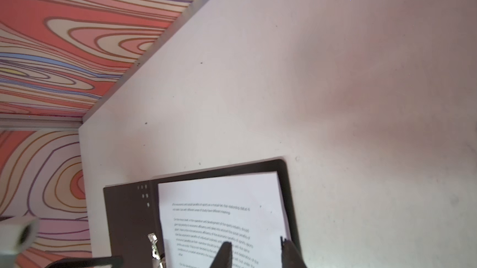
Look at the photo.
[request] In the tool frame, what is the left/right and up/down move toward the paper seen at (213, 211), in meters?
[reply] left: 0.046 m, down: 0.077 m
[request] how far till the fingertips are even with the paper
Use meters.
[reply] 0.104 m
